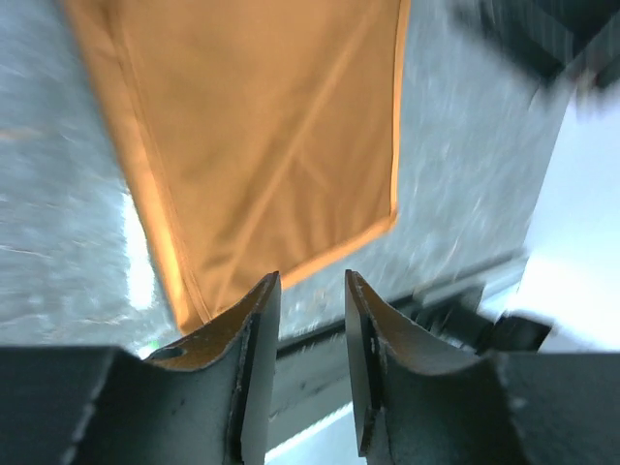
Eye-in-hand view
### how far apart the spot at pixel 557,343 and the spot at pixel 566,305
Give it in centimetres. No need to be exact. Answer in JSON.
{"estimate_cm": 31}

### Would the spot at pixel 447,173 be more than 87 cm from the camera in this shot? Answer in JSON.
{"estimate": false}

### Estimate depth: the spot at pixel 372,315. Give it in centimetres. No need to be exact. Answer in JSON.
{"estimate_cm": 10}

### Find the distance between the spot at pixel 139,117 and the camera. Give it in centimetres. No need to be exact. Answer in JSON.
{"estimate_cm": 21}

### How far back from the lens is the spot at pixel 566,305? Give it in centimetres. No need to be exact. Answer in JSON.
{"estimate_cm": 74}

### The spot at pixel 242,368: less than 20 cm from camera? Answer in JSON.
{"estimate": true}

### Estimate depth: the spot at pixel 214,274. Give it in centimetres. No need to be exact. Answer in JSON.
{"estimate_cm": 29}

